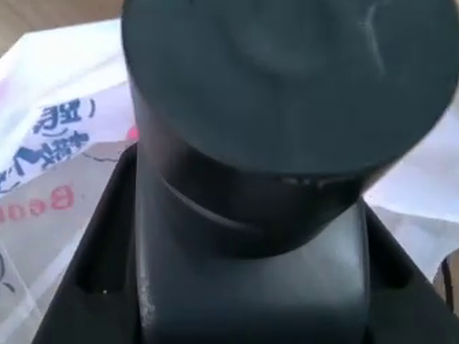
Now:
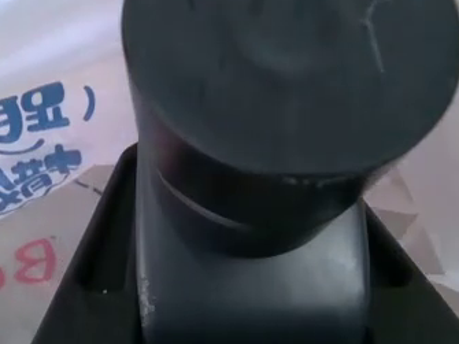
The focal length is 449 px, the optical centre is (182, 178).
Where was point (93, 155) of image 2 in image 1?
[96, 136]
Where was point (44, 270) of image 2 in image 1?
[67, 202]
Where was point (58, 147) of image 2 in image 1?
[75, 132]
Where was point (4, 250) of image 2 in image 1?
[45, 190]
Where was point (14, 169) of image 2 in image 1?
[53, 143]
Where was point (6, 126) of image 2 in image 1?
[50, 120]
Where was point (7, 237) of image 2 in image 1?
[46, 184]
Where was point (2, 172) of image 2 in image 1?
[46, 144]
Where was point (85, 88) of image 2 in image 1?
[90, 100]
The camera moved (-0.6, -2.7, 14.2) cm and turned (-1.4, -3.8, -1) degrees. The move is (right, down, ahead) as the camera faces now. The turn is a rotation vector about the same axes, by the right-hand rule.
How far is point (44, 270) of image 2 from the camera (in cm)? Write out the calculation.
In image 1: (67, 202)
Lens distortion: small
Corrected for the turn = (67, 202) rotated by (1.4, 3.8, 1) degrees = (98, 189)
Shift in y = 189 − 270 = -81 px
Pixels from centre = 189 − 178 = 11 px
Depth = (focal length × move down − pixels from centre × move ahead) ÷ shift = (449 × (-2.7) − 11 × 14.2) ÷ (-81) = (-1212.3 − 156.2) ÷ (-81) = -1368.5 ÷ (-81) = 16.9 cm
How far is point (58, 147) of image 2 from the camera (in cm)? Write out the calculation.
In image 1: (75, 132)
Lens distortion: small
Corrected for the turn = (75, 132) rotated by (1.4, 3.8, 1) degrees = (107, 120)
Shift in x = 107 − 58 = 49 px
Pixels from centre = 107 − 182 = -75 px
Depth = (focal length × move right − pixels from centre × move ahead) ÷ shift = (449 × (-0.6) − (-75) × 14.2) ÷ 49 = (-269.4 − (-1065)) ÷ 49 = 795.6 ÷ 49 = 16.2 cm
